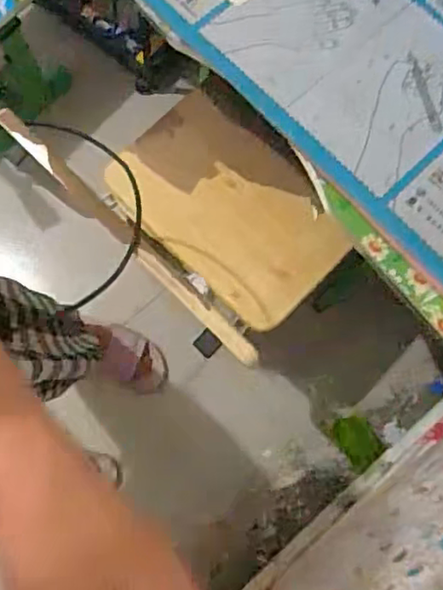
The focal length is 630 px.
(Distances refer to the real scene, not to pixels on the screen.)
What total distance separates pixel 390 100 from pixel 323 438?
702 mm

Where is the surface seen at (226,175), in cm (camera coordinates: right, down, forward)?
(0.6, -17.4, 90.5)

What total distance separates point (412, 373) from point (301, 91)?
687 mm

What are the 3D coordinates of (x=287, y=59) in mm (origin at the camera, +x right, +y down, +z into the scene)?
(81, -287, 745)

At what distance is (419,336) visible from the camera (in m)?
1.25

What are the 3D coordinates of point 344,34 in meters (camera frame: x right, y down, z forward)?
(0.152, -0.322, 0.759)

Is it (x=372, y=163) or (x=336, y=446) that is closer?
(x=372, y=163)

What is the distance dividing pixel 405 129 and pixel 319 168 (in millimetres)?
117

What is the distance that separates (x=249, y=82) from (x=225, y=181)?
0.20 metres

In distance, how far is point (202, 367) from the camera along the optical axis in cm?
130.7

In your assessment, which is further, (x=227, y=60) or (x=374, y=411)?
(x=374, y=411)

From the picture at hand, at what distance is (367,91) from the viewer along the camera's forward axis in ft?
2.41

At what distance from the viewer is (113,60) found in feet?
4.25

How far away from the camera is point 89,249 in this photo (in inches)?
52.16

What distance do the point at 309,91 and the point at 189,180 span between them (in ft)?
0.77

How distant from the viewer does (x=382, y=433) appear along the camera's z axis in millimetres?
1226

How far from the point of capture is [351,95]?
731mm

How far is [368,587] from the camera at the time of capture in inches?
25.06

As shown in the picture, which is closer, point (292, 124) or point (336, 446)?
point (292, 124)

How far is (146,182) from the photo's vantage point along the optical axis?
887 mm

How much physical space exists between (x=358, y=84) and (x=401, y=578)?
0.51 metres
